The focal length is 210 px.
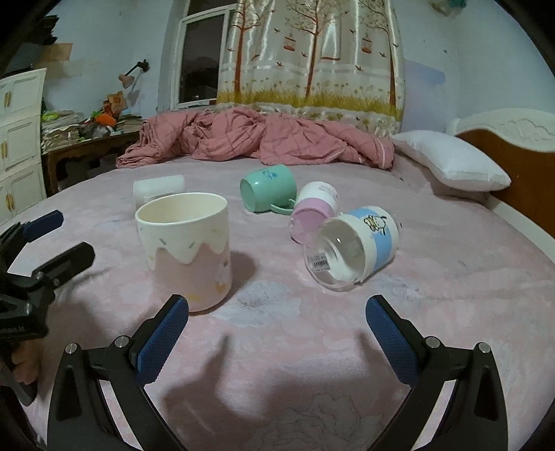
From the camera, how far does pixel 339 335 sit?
0.157 meters

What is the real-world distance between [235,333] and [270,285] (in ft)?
0.241

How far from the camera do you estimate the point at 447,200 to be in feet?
2.032

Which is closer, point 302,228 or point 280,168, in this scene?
point 302,228

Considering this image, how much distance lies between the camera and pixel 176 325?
0.287 feet

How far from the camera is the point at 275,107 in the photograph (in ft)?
3.840

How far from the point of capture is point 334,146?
3.270 feet

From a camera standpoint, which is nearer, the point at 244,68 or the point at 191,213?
the point at 191,213

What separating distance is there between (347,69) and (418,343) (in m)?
1.370

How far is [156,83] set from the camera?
121.5cm

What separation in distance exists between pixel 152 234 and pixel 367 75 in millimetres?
1342

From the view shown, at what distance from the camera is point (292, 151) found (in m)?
0.975

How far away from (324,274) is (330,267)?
0.010 meters

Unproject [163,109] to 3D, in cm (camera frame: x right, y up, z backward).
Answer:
(-96.6, 105.3, -138.9)

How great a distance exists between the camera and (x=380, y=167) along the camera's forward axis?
100.1cm

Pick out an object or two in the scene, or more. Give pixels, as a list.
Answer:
- blue band (382, 244)
- cluttered table (86, 139)

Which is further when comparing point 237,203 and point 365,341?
point 237,203

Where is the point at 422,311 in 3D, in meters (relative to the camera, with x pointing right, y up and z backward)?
(0.150, -0.080, -0.173)
